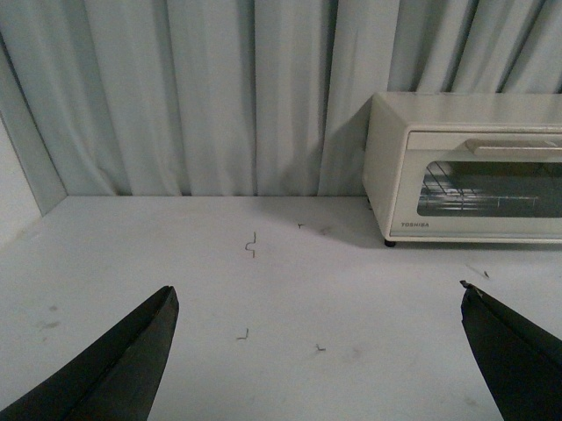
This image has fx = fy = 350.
Question: How far should the end effector advance along its axis to be level with the scratched silver bar handle near 483,148? [centimeters] Tell me briefly.
Answer: About 32.4 cm.

Question: In the left-right direction, how far is the scratched silver bar handle near 483,148 from the fingers? [centimeters] Tell me briefly.
Answer: About 23.5 cm right, I think.

